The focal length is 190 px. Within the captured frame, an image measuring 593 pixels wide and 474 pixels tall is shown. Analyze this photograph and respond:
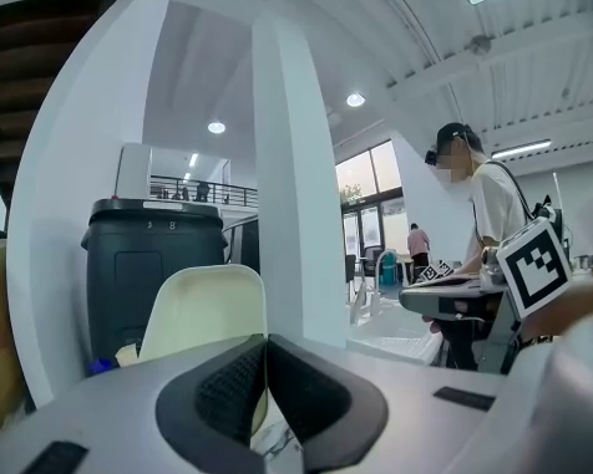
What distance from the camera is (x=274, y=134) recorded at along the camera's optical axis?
2.071 feet

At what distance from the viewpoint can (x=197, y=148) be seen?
16.352 ft

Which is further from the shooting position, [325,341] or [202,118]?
[202,118]

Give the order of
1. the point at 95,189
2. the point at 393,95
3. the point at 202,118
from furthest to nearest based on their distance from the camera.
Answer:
the point at 202,118
the point at 393,95
the point at 95,189

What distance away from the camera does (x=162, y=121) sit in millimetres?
3752

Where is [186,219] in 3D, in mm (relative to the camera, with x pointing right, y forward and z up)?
(-397, 606, 66)

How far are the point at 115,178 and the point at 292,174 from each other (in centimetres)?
162.1

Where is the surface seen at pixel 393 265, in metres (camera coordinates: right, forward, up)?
(2.217, 4.169, -0.641)

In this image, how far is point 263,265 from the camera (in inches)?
27.32

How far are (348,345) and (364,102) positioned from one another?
510.6 cm

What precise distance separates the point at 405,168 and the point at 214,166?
551.8 centimetres

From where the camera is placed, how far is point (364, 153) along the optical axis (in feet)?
18.158

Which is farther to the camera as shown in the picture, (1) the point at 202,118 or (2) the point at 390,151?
(2) the point at 390,151

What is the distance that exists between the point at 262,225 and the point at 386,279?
13.382 feet

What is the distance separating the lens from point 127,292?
44.5 centimetres

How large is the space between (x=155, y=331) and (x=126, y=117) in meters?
2.087

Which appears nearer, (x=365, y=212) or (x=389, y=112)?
(x=389, y=112)

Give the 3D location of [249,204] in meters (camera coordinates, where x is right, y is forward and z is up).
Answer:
(-1.383, 5.463, 0.984)

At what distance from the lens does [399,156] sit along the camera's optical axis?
183.33 inches

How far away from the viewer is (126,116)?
3.595 feet

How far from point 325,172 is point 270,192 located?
0.205m

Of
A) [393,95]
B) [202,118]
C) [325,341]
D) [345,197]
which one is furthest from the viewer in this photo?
[345,197]

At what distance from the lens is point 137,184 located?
1259 mm
